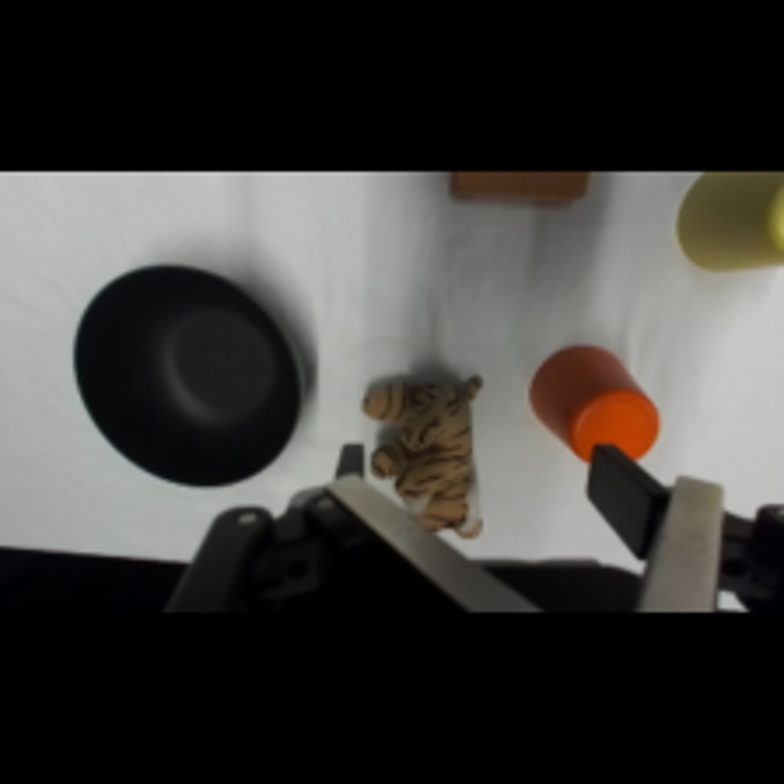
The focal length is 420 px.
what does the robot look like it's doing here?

Reaching to pick up the toy tiger

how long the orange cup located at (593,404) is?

91 mm

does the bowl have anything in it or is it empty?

The bowl is empty.

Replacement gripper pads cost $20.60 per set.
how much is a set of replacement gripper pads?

A set costs $20.60.

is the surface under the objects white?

Yes, it's white

